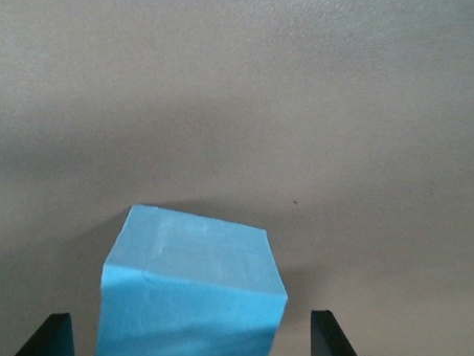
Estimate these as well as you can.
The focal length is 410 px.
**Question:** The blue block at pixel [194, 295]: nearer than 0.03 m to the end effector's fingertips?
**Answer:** no

